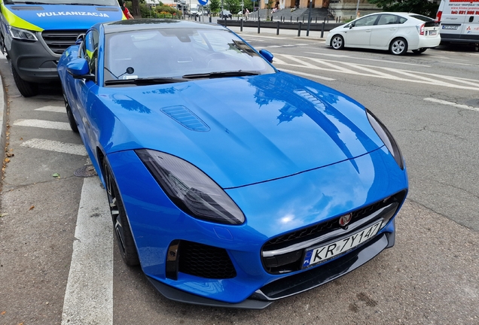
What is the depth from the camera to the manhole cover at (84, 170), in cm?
363.3
